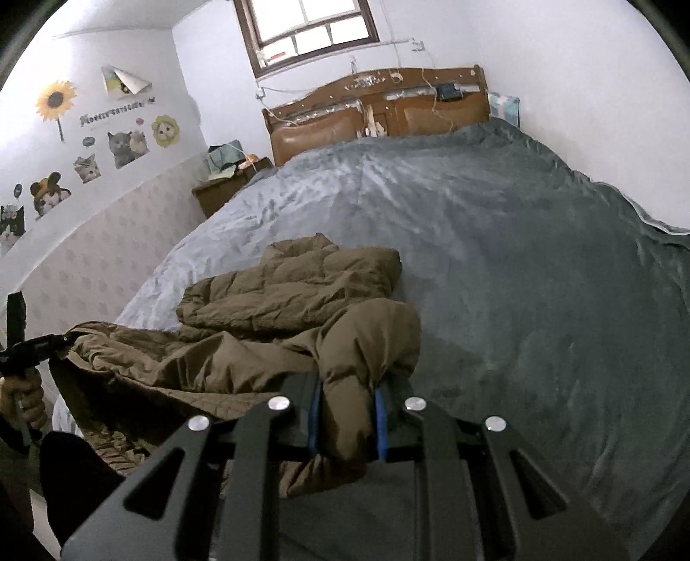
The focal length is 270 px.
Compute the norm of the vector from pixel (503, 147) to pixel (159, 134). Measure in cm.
238.8
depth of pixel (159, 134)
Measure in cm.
148.0
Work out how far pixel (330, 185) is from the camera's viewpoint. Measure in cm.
109.7
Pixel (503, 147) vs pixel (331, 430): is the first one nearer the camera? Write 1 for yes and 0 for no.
0
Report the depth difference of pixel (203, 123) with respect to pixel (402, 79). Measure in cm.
41.4
